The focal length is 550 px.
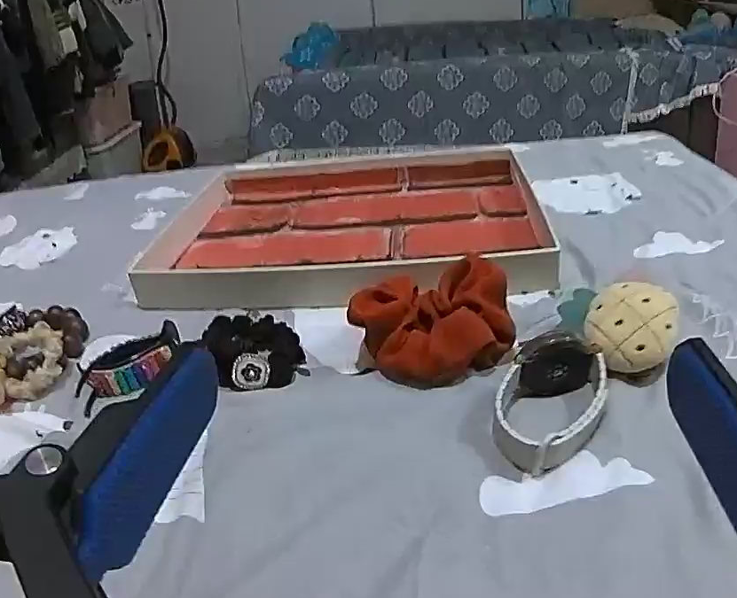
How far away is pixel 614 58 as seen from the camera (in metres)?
1.54

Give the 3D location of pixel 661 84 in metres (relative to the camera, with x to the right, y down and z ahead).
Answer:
(1.001, -0.710, 1.577)

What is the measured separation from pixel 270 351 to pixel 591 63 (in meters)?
1.65

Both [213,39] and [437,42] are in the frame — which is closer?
[437,42]

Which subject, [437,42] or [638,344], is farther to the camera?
[437,42]

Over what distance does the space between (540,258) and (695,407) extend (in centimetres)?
28.4

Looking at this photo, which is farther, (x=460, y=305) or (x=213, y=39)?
(x=213, y=39)

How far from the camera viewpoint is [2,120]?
5.497 ft

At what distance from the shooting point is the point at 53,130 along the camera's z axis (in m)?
2.29

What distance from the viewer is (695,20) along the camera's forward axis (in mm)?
2368

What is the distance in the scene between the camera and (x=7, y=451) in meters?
0.28

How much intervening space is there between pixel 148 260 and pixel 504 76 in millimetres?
1455

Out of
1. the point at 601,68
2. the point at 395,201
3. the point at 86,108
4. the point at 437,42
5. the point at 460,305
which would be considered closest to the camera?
the point at 460,305

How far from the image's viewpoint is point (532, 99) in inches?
63.50

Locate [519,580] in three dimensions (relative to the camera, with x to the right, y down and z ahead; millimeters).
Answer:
(56, 117, 195)

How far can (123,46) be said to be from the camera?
2.45 metres

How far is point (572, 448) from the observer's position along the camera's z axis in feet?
0.80

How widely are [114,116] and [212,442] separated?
10.354ft

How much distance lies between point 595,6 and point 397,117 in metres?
2.46

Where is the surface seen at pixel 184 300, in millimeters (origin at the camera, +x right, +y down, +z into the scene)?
(-143, 5, 412)

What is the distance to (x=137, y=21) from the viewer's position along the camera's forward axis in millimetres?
3214

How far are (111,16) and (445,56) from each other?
1.84 meters

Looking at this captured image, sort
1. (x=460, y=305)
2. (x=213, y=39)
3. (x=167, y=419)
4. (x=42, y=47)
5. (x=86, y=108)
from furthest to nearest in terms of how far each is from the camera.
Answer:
(x=213, y=39) → (x=86, y=108) → (x=42, y=47) → (x=460, y=305) → (x=167, y=419)
